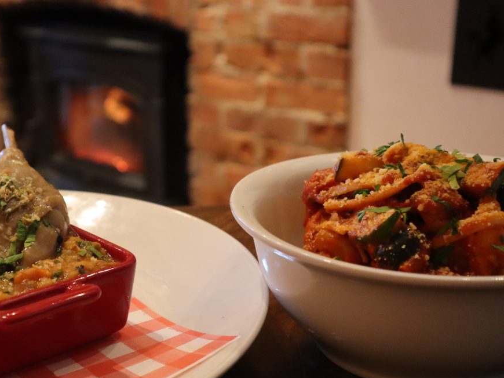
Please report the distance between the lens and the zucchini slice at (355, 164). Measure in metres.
0.500 metres
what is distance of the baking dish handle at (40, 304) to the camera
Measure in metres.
0.455 metres
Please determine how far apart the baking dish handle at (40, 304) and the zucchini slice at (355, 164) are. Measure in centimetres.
16.5 centimetres
